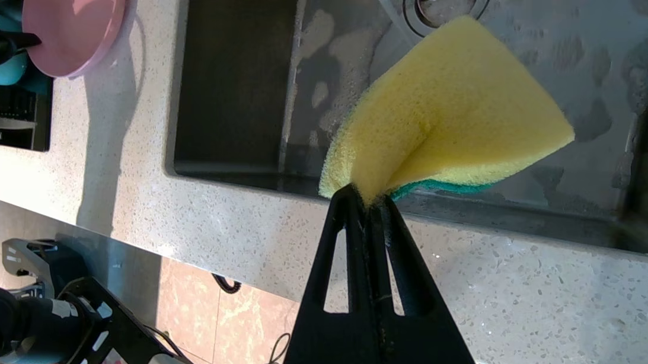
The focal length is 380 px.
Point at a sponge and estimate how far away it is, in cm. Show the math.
Location: (455, 120)
Endpoints: (320, 192), (527, 71)
Size in pixels = √((527 - 320)² + (192 - 71)²) = 240 px
Physical size ≈ 8.2 cm
Depth = focal length × physical size / size in pixels = 380 × 8.2 / 240 = 13.0 cm
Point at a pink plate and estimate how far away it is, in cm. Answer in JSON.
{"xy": [75, 25], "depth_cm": 55.6}
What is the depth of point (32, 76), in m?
0.631
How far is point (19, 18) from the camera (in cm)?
61.6
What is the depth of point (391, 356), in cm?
7.4
